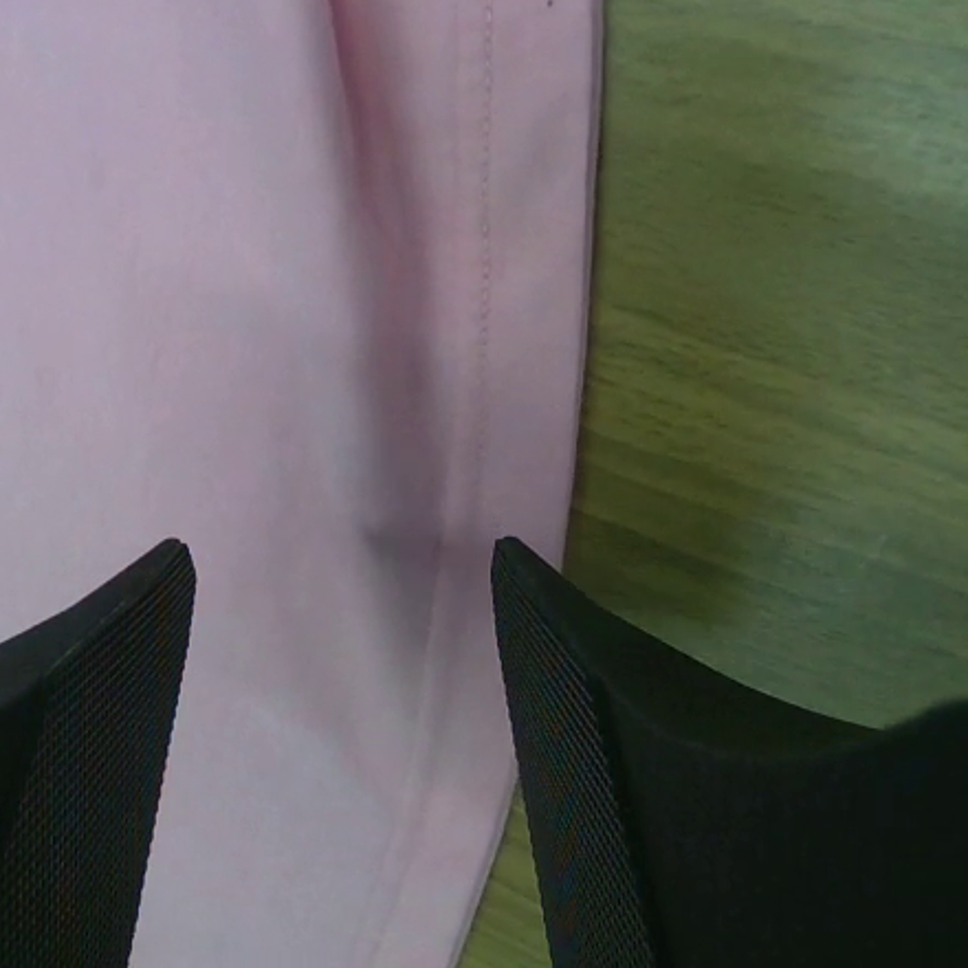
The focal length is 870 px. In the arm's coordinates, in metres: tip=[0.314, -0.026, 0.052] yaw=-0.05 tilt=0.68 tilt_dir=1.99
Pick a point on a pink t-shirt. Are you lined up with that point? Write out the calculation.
Pink t-shirt: pixel (93, 236)
Spot straight below the gripper: (398, 500)
Gap right in the image ≈ -0.069 m
Gap up in the image ≈ 0.052 m
Image right, in the arm's axes = (cos(yaw), sin(yaw)) = (cos(-0.05), sin(-0.05)) = (0.999, -0.050)
Image up, in the arm's axes = (-sin(yaw), cos(yaw)) = (0.050, 0.999)
Move = gap right · image right + gap up · image up = -0.069 · (0.999, -0.050) + 0.052 · (0.050, 0.999) = (-0.066, 0.055) m
Goal = tip + move = (0.314, -0.026) + (-0.066, 0.055) = (0.248, 0.029) m
Distance to move = √((-0.066)² + 0.055²) = 0.086 m
Lined up (within 0.02 m)? 0.086 ≥ 0.02, so no
